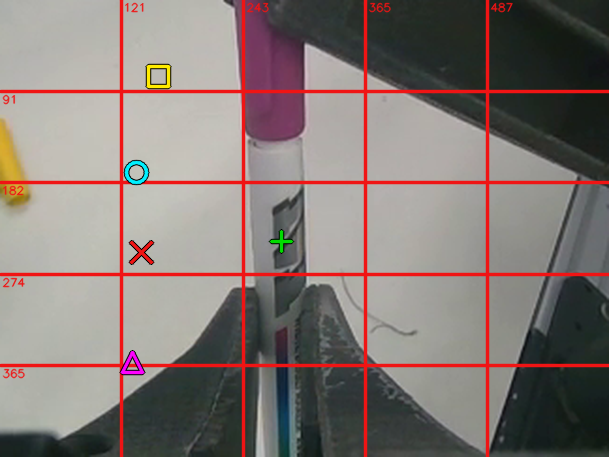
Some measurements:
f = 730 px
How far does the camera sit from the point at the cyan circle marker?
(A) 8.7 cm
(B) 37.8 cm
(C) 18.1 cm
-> (B)
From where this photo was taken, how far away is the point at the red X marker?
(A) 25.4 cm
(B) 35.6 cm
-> (B)
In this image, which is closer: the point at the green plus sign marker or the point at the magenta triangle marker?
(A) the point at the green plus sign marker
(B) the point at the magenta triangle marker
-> (A)
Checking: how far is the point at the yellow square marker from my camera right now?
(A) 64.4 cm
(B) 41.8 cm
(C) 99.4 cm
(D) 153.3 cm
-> (B)
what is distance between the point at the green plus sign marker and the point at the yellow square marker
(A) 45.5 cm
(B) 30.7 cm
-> (B)
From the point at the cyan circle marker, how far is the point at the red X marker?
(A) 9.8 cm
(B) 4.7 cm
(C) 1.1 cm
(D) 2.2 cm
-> (B)
